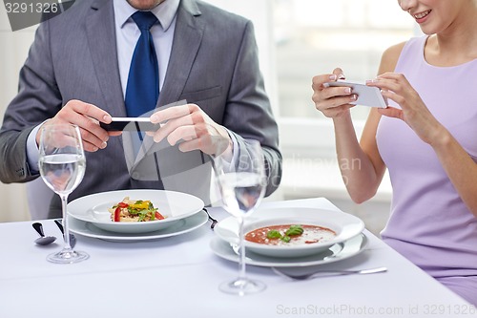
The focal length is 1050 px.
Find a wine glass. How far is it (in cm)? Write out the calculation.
Position in the image: (240, 202)
Endpoints: (240, 294), (246, 139)
Size in pixels = √((246 − 240)² + (294 − 139)²) = 155 px
Actual size ≈ 23.7 cm
Distance from the camera = focal length × actual size / size in pixels = 1050 × 23.7 / 155 = 160.5 cm
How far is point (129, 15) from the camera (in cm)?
243.1
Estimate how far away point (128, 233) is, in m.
1.88
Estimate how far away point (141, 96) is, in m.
2.42
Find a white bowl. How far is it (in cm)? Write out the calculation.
Position in the image: (292, 217)
Endpoints: (216, 232), (362, 226)
Size in pixels = √((362 − 216)² + (232 − 226)²) = 146 px
Actual size ≈ 25.8 cm
Distance from the camera = focal length × actual size / size in pixels = 1050 × 25.8 / 146 = 185.5 cm
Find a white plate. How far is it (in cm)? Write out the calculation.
Position in the image: (294, 262)
Endpoints: (216, 254), (366, 244)
Size in pixels = √((366 − 216)² + (254 − 244)²) = 150 px
Actual size ≈ 25.1 cm
Distance from the camera = focal length × actual size / size in pixels = 1050 × 25.1 / 150 = 175.7 cm
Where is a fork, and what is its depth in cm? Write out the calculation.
Position in the image: (328, 273)
Endpoints: (276, 273), (386, 270)
Size in pixels = √((386 − 276)² + (273 − 270)²) = 110 px
Actual size ≈ 17.7 cm
Distance from the camera = focal length × actual size / size in pixels = 1050 × 17.7 / 110 = 169.0 cm
